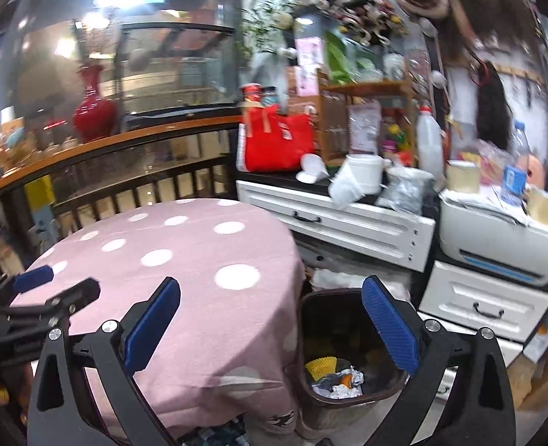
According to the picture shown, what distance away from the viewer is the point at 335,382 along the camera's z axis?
427mm

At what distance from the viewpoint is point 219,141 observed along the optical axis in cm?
151.5

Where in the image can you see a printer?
(492,236)

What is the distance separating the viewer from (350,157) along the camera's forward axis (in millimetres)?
558

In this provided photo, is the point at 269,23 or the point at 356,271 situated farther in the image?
the point at 269,23

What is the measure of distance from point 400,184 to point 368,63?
0.756 metres

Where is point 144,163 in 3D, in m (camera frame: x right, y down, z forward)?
(-0.790, -0.356, 1.189)

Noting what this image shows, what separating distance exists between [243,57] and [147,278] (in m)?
1.269

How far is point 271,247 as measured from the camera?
42.5 cm

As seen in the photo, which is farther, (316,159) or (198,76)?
(198,76)

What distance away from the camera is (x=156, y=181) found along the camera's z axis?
125.5cm

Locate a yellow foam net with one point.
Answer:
(321, 366)

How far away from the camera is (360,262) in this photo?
0.749m

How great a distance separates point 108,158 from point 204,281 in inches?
46.76

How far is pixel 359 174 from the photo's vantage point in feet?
1.795

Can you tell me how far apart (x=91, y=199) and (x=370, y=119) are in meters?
1.429

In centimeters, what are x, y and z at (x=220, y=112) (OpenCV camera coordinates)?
(-23.9, -48.9, 90.3)

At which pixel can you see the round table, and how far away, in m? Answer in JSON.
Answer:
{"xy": [183, 272], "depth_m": 0.362}

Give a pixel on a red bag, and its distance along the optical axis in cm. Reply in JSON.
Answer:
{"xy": [279, 140], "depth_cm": 76.2}

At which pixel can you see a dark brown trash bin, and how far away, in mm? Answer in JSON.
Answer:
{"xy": [310, 331], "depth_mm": 553}

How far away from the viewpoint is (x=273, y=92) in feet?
3.279

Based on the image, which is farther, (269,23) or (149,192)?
(149,192)
